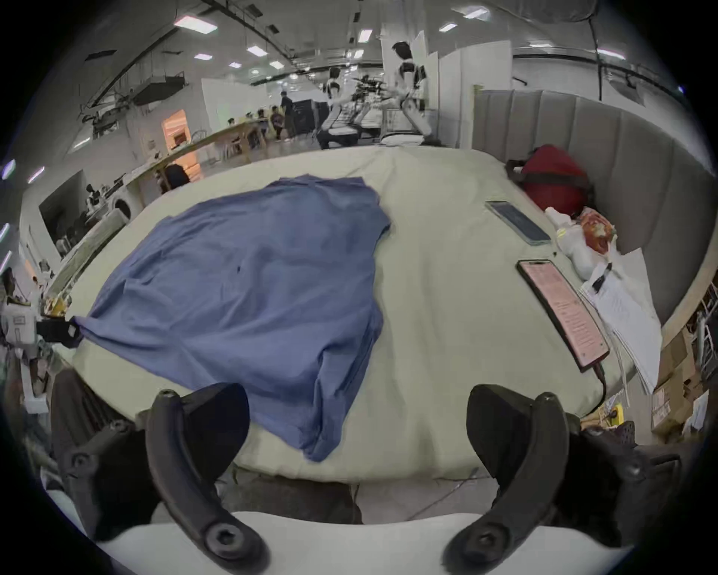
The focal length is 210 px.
Q1. Estimate the camera's range to the spot at pixel <225, 123>. Give it in centimetres.
A1. 451.1

Q2. what is distance of the spot at pixel <215, 358> to the camera
Give it in centimetres.
A2. 16.1

Q3. Please report the distance between the lens and the spot at pixel <275, 168>. Give it in centimetres.
A3. 69.8

Q4. What's the depth of the spot at pixel <485, 255> in this frame? Give it in centimetres.
A4. 25.0

Q5. Depth estimate for the spot at pixel <425, 341>, please. Give it in centimetres.
A5. 17.3

